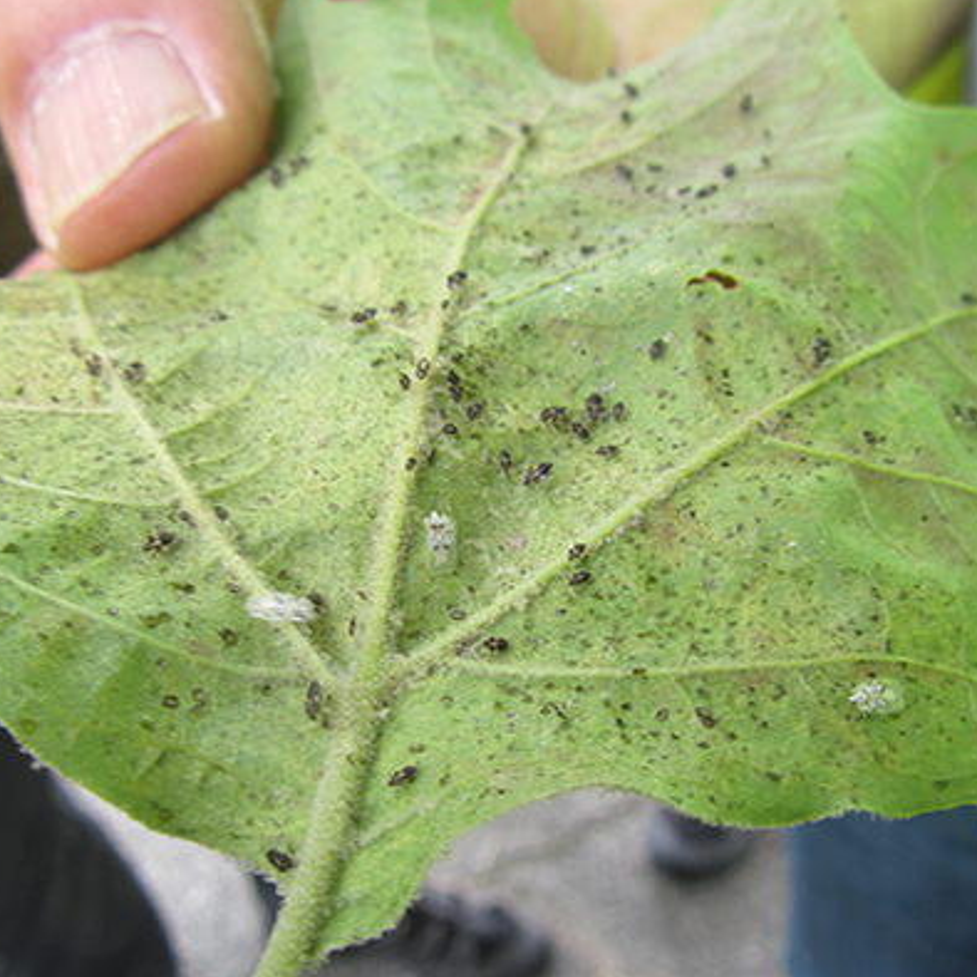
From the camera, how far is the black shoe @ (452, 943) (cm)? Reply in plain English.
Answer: The photo places the black shoe @ (452, 943) at a depth of 93.5 cm.
